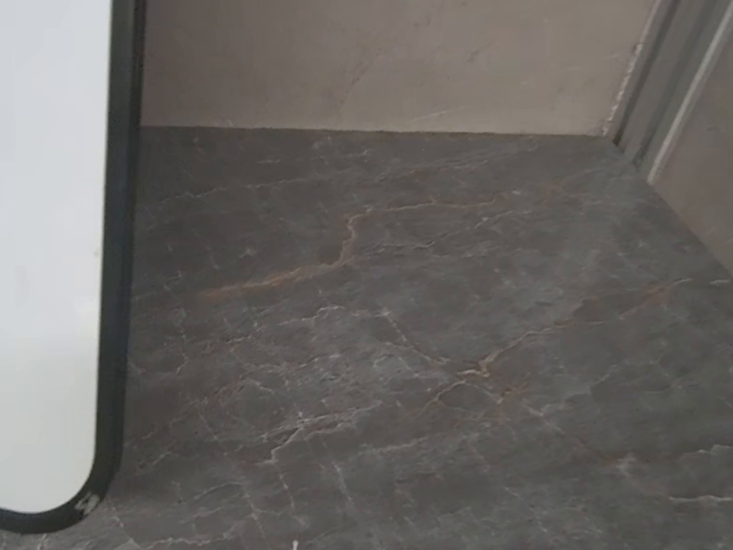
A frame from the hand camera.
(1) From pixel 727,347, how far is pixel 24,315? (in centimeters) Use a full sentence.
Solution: The distance from pixel 727,347 to pixel 24,315 is 31.4 cm.
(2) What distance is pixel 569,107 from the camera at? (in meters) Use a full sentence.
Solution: Pixel 569,107 lies at roughly 0.510 m from the camera.
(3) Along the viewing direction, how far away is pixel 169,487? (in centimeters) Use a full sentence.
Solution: From where the picture was taken, pixel 169,487 is about 21.4 cm away.
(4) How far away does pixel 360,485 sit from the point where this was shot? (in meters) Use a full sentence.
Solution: Pixel 360,485 has a depth from the camera of 0.227 m.
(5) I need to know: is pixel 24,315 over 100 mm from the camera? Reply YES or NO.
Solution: YES
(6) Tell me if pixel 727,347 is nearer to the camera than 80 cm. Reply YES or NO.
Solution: YES
